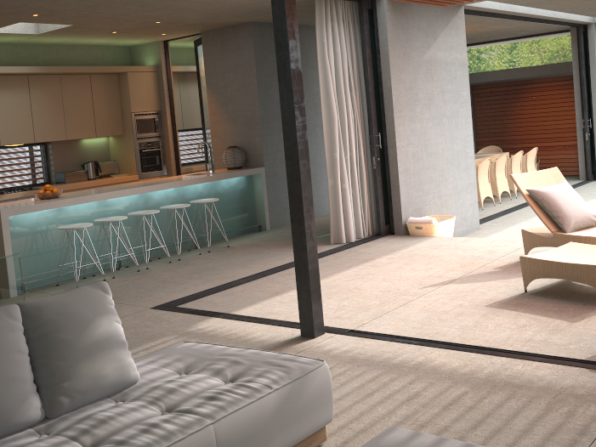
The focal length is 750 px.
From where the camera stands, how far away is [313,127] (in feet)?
37.8

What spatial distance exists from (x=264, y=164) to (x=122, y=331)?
730 cm

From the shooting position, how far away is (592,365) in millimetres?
4364

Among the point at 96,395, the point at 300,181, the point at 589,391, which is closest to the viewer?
the point at 96,395

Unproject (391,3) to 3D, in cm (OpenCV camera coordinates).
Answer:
(115, -271, 915)

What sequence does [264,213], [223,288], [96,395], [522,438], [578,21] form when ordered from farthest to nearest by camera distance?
[578,21] > [264,213] > [223,288] > [522,438] > [96,395]

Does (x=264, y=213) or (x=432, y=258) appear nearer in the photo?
(x=432, y=258)

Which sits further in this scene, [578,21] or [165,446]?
[578,21]

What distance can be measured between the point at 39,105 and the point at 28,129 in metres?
0.38

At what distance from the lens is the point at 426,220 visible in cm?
923

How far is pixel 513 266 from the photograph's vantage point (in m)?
7.16

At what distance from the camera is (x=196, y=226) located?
9.82 meters

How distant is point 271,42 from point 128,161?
9.47ft

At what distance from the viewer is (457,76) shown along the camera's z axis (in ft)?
34.7

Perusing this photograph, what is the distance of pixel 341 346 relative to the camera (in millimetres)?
5103

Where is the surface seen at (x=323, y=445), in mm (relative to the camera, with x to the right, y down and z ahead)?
(117, 1039, 3616)

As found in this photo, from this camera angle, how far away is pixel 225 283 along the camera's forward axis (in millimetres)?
7365

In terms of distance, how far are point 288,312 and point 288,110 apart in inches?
71.6

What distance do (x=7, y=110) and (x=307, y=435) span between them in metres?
7.93

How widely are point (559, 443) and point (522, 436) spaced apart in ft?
0.53

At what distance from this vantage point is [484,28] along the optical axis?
14440mm

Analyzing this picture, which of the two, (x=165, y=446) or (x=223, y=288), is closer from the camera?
(x=165, y=446)

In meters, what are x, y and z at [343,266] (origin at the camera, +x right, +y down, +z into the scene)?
(0.46, 0.44, 7.83)
